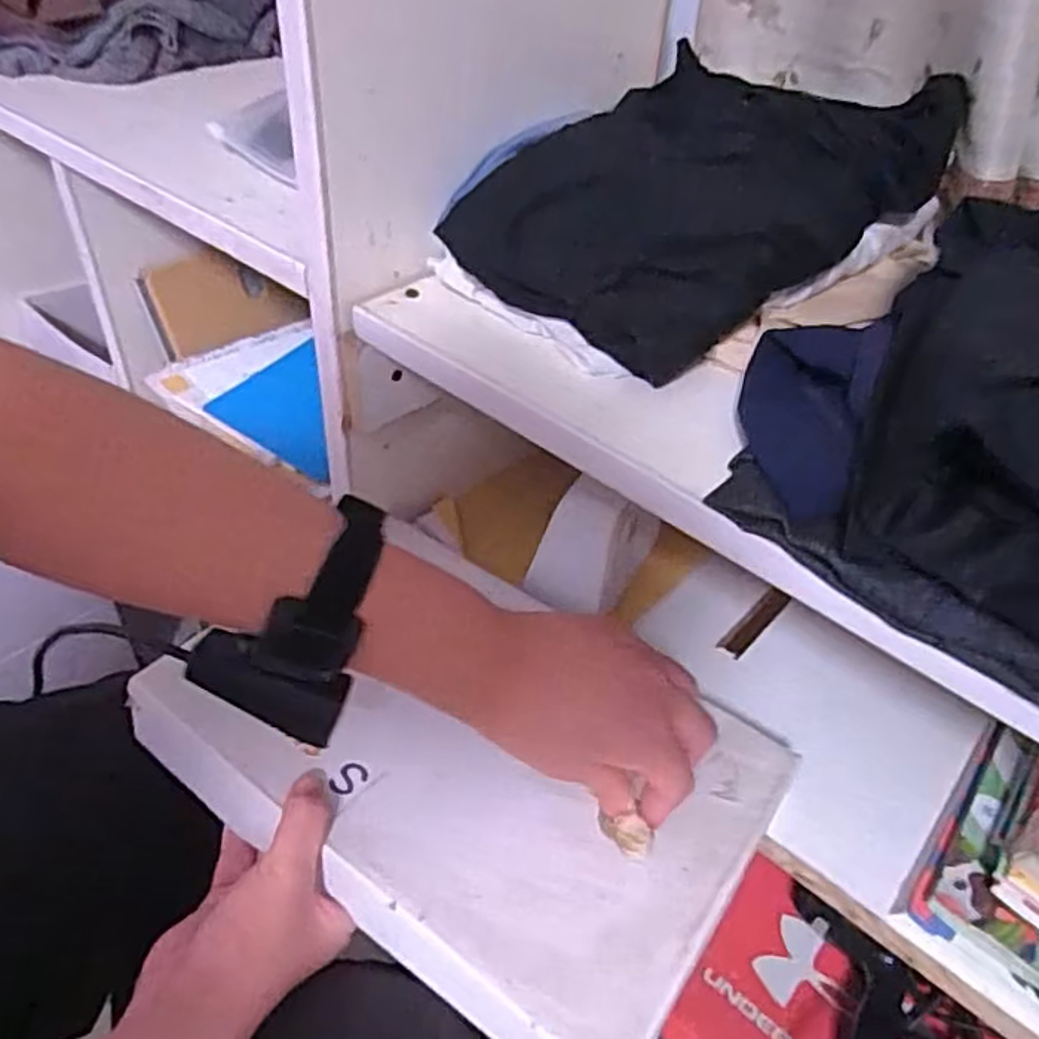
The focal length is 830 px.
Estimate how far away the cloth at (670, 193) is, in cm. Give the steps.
Opposite edges: (581, 338), (957, 74)
Actual size ≈ 25.2 cm
Size in pixels = sqrt((957 - 581)^2 + (338 - 74)^2) = 459 px
Distance from the camera = focal length * actual size / size in pixels = 830 * 25.2 / 459 = 45.6 cm
